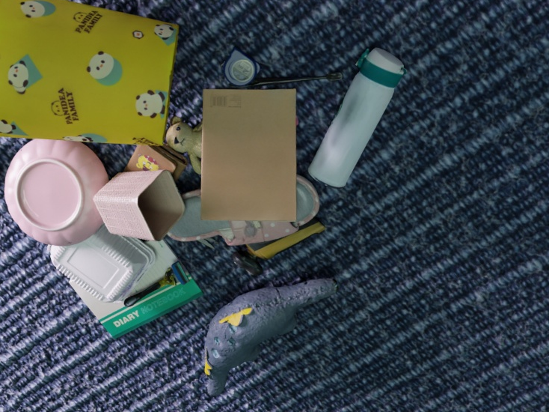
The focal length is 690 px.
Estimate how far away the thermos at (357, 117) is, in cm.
107.5
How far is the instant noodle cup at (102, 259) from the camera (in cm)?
121.8
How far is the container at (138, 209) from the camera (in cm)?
111.3
